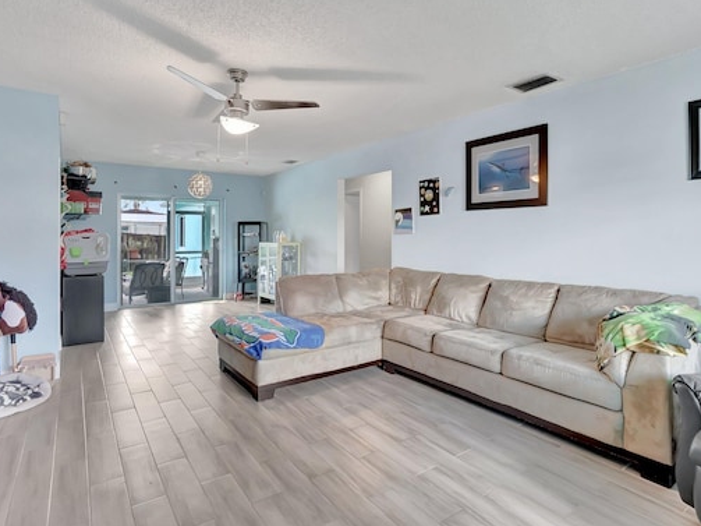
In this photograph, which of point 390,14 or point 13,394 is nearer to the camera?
point 390,14

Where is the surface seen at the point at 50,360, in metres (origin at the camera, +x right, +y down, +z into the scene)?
(-2.66, 0.87, 3.75)

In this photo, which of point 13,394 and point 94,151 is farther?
point 94,151

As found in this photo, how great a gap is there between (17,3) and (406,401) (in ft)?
11.6

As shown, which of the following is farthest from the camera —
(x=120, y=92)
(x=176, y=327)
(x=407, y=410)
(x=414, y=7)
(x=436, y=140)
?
(x=176, y=327)

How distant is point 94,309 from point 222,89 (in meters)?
3.24

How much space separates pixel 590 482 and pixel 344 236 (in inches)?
202

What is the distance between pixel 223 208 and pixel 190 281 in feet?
5.58

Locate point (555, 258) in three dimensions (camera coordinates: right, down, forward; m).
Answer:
(1.84, -0.04, 3.66)

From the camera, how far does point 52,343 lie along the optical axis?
3.90 m

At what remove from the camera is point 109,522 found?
74.0 inches

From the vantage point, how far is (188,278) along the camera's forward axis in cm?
870

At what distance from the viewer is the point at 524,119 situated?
12.7 feet

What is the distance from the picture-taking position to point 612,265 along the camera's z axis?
3271mm

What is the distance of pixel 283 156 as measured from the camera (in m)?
6.77

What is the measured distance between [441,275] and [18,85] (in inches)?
168

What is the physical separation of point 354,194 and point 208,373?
14.1ft

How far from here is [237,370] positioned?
357cm

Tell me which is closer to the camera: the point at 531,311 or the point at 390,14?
the point at 390,14

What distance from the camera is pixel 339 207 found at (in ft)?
21.9

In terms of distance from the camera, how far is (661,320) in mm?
2276

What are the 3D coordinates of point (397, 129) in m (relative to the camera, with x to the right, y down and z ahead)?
(0.58, -1.63, 4.99)

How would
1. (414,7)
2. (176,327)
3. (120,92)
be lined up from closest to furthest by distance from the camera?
(414,7) → (120,92) → (176,327)
